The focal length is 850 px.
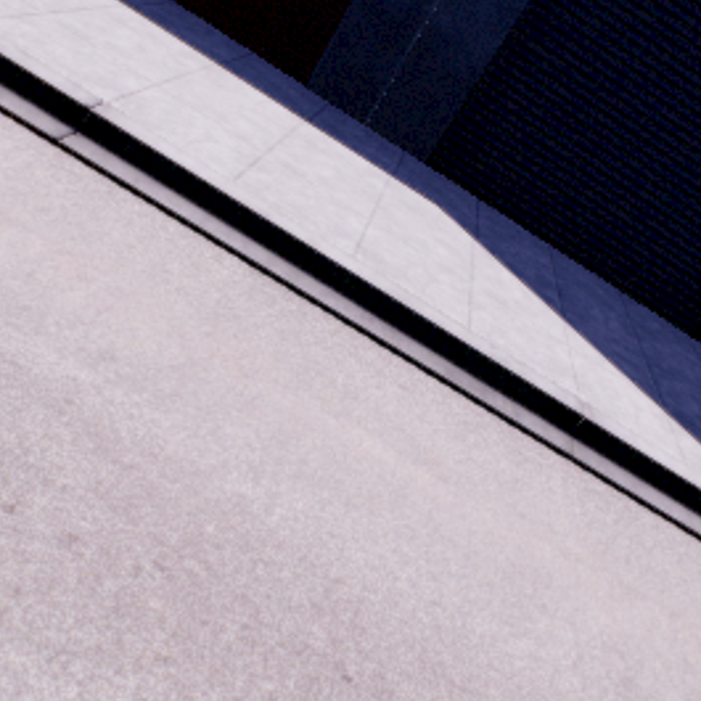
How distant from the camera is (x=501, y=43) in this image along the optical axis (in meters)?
11.5

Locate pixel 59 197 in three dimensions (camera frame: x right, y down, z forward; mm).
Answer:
(-2094, -1108, 6206)

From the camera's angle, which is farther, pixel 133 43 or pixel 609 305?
pixel 609 305

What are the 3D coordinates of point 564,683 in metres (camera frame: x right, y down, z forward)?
(1.24, 1.91, 4.80)

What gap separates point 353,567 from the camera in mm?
4633

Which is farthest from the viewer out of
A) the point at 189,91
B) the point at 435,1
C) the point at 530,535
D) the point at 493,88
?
the point at 493,88

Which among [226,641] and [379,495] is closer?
[226,641]

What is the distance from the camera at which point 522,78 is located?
12.0 meters

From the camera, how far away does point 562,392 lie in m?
7.67

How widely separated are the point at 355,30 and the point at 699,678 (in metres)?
9.11

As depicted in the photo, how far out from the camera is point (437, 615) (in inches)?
185

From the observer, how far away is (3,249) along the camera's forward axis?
17.4ft

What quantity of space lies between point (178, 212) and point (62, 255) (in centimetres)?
149

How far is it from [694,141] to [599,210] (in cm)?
160

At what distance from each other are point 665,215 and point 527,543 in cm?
817

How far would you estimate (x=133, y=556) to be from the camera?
388 cm

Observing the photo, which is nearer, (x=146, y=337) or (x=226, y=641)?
(x=226, y=641)

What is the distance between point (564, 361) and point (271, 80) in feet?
18.2

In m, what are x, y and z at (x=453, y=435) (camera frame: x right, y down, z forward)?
(0.81, 0.66, 6.53)

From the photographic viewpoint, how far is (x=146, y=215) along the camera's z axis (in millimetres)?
6718

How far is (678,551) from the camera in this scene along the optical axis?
7.02 meters

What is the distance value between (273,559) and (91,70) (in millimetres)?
5419

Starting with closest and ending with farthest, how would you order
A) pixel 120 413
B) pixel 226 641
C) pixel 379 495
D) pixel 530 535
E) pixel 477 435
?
1. pixel 226 641
2. pixel 120 413
3. pixel 379 495
4. pixel 530 535
5. pixel 477 435
